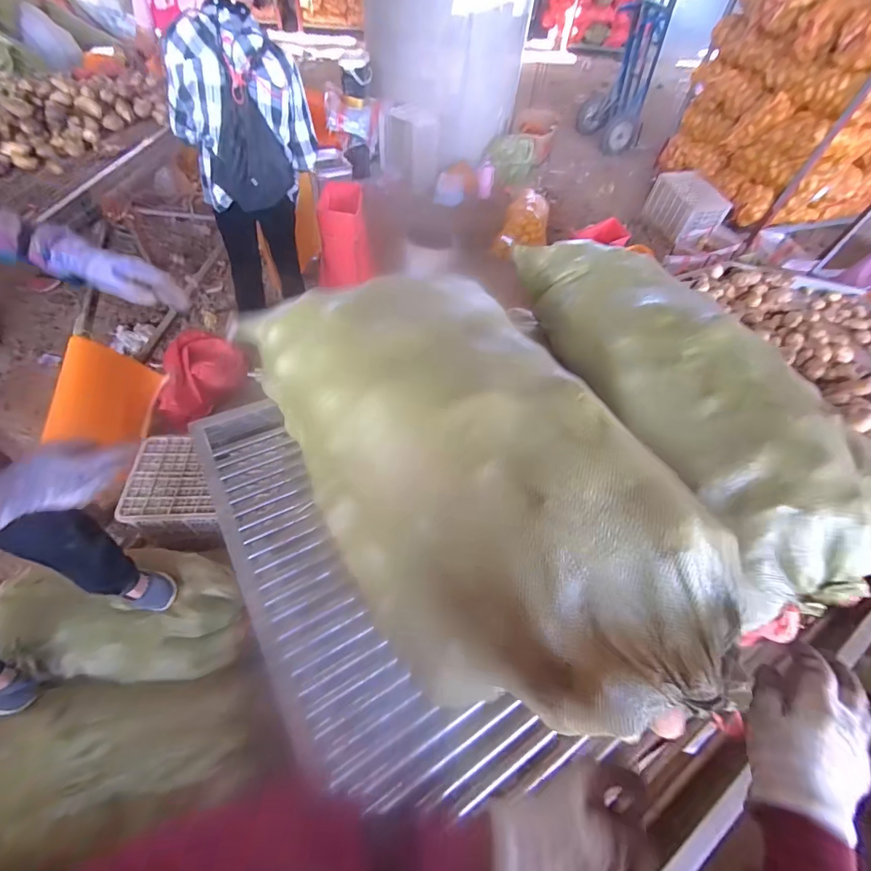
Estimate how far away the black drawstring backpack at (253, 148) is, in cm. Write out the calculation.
Endpoints: (224, 69), (295, 185)
Physical size ≈ 48.5 cm
Size in pixels = √((295 − 224)² + (185 − 69)²) = 136 px
Focal length ≈ 410 px
Distance = focal length × physical size / size in pixels = 410 × 48.5 / 136 = 146.2 cm
